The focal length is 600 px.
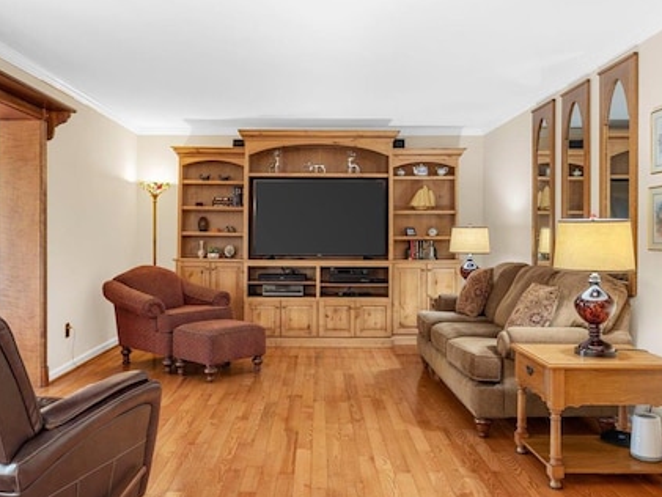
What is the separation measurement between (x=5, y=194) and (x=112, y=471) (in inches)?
120

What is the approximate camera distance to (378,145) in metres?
6.63

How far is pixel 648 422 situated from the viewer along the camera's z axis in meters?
3.06

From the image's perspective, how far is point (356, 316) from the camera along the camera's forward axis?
652 centimetres

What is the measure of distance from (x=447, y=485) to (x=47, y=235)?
11.5 ft

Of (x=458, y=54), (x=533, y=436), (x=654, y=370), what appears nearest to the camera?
(x=654, y=370)

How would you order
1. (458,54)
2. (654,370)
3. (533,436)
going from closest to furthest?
1. (654,370)
2. (533,436)
3. (458,54)

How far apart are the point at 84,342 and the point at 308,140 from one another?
308cm

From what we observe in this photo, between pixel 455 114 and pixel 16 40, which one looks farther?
pixel 455 114

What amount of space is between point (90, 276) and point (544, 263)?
4.13 m

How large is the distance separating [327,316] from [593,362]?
3806mm

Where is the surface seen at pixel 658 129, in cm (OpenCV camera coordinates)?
(191, -69, 356)

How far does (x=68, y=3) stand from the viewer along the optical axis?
323 cm

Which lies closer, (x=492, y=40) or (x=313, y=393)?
(x=492, y=40)

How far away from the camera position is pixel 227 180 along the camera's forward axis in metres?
6.97

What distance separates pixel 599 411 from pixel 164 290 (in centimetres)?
393

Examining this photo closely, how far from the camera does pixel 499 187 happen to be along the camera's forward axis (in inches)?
258

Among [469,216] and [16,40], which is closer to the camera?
[16,40]

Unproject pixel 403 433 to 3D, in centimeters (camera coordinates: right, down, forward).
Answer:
(44, 113, 374)

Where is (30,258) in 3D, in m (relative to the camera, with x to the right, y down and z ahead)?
(-2.28, 0.08, 4.50)

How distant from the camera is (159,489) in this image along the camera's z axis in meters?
2.84

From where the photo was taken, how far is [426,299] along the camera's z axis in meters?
6.61

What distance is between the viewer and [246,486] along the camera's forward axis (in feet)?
9.53
